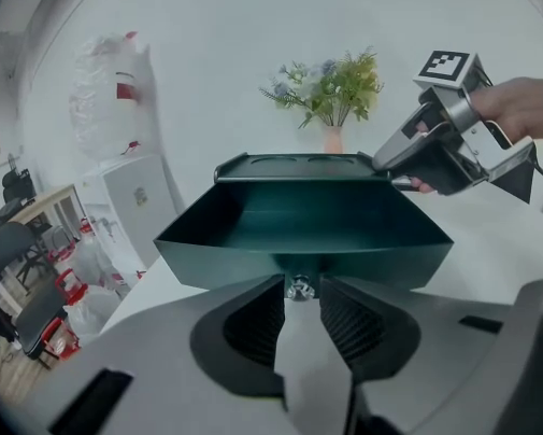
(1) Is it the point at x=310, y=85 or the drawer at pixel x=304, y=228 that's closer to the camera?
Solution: Should be the drawer at pixel x=304, y=228.
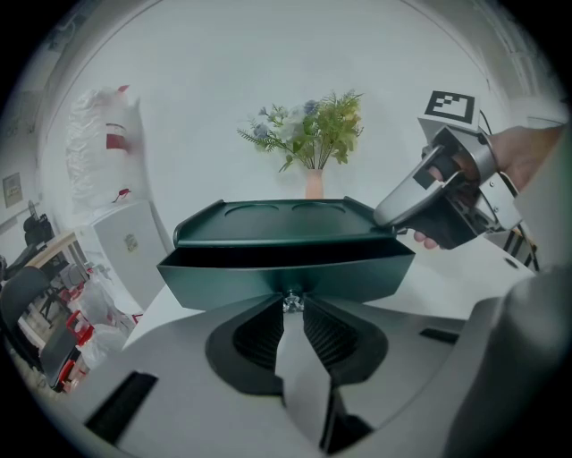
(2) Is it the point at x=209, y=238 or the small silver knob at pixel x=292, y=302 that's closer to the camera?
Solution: Should be the small silver knob at pixel x=292, y=302.
